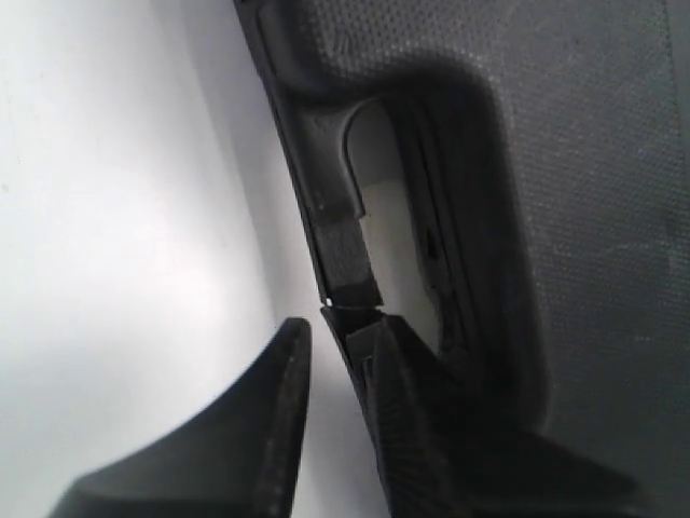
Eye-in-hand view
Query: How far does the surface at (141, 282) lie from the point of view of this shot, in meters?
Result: 0.172 meters.
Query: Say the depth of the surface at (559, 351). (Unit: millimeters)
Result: 148 millimeters.
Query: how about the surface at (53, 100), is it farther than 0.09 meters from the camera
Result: Yes.
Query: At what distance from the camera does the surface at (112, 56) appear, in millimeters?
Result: 157 millimeters.
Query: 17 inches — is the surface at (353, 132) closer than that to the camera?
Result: Yes.
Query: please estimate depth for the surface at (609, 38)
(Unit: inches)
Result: 5.3 inches.
